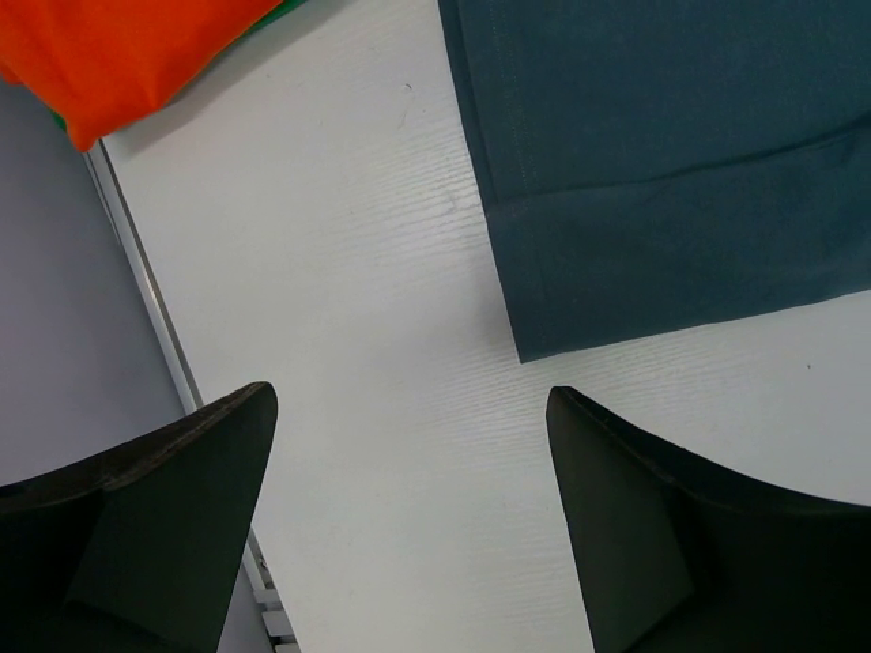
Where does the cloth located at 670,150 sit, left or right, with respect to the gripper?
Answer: Right.
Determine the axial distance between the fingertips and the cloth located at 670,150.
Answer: Around 15.1 cm.
